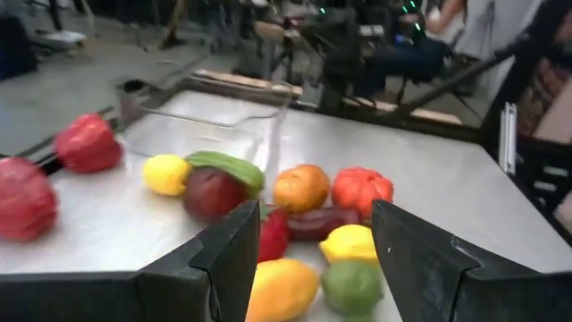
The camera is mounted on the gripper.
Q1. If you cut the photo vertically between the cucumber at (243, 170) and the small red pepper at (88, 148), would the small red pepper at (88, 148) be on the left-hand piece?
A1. yes

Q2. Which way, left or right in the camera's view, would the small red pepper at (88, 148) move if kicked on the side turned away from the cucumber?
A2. right

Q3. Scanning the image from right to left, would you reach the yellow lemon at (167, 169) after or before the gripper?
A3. after

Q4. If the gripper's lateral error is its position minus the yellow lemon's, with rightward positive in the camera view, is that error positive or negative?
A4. positive

